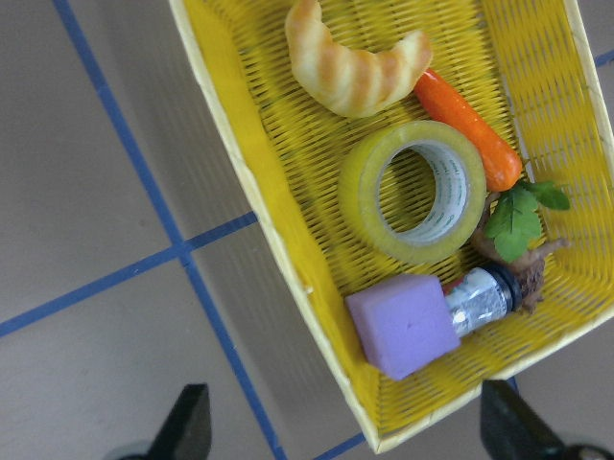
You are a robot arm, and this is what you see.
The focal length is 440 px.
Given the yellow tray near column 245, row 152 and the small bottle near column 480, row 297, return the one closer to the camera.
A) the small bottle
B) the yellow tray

B) the yellow tray

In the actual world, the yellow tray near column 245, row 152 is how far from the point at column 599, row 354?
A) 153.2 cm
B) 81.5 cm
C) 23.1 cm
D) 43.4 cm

D) 43.4 cm

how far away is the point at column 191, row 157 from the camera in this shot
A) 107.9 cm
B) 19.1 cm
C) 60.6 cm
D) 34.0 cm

D) 34.0 cm

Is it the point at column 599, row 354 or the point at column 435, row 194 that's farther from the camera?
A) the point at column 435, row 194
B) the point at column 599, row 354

B) the point at column 599, row 354

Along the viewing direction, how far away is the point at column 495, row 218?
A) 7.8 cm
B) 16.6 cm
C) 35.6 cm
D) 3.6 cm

C) 35.6 cm

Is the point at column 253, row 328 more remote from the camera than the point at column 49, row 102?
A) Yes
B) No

A) Yes

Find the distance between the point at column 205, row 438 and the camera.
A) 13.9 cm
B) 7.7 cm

A) 13.9 cm

